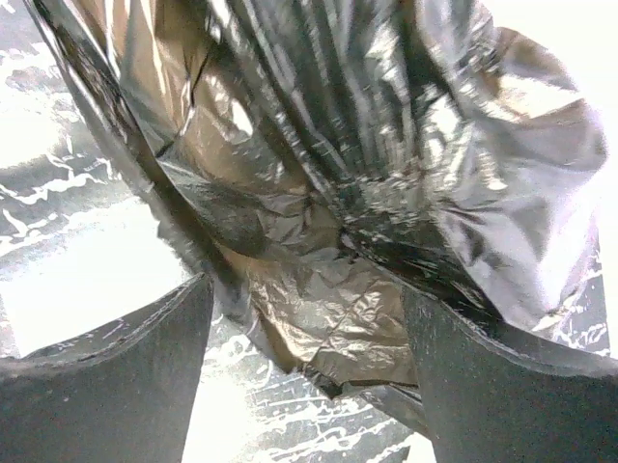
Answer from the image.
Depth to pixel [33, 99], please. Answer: Around 32.2cm.
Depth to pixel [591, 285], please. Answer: Around 53.5cm.
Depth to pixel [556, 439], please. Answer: Around 6.0cm.
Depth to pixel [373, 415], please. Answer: Around 43.9cm.
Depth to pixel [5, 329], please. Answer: Around 32.6cm.
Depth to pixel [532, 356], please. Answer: Around 6.9cm.
